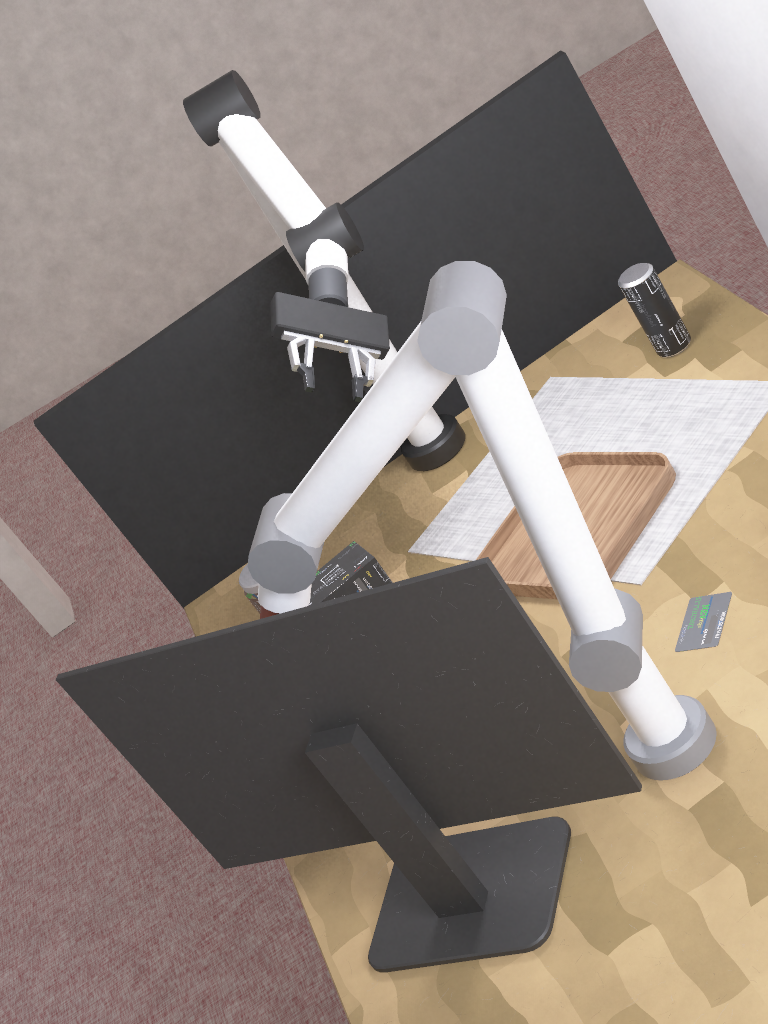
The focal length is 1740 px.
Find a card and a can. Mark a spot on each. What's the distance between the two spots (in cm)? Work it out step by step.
Card: at (703, 622), depth ≈ 198.3 cm
Can: at (654, 310), depth ≈ 239.9 cm
Difference across the image ≈ 40.4 cm
Depth difference = 239.9 - 198.3 = 41.6 cm
Straight-line distance = √(difference across the image² + depth difference²) = √(40.4² + 41.6²) = 58.0 cm
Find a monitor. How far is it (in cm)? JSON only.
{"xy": [377, 751], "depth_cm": 171.4}
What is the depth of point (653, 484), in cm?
222.9
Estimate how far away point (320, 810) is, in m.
1.80
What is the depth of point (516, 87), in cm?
253.0
